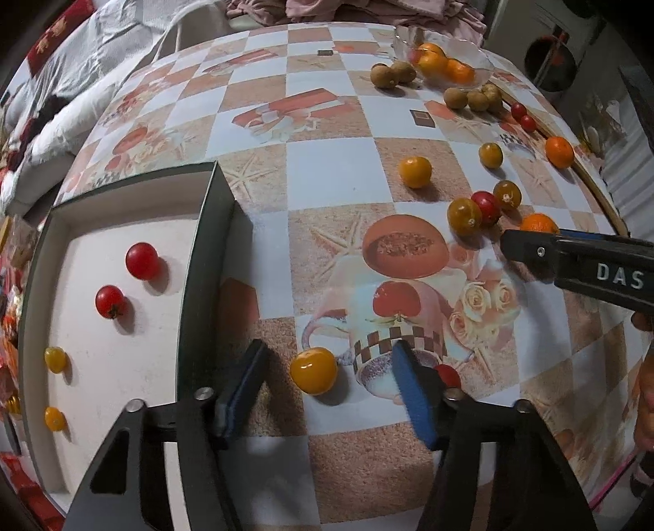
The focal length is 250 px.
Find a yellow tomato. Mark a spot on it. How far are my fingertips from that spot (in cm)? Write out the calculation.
Where the fingertips would meet: pixel (329, 344), depth ≈ 13.1 cm
Yellow tomato: pixel (314, 370), depth ≈ 10.4 cm
Ahead = object depth − fingertip depth = 10.4 − 13.1 = -2.7 cm
Right of the fingertips ≈ -0.7 cm
Down from the fingertips ≈ 0.5 cm
Straight-line distance = √(ahead² + right² + down²) = √((-2.7)² + (-0.7)² + 0.5²) = 2.8 cm
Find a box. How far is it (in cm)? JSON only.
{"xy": [207, 262], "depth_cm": 11.6}
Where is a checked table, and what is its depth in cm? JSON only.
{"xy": [335, 172], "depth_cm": 15.8}
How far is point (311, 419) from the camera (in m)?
0.11
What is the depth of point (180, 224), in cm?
14.4
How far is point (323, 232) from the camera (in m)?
0.14
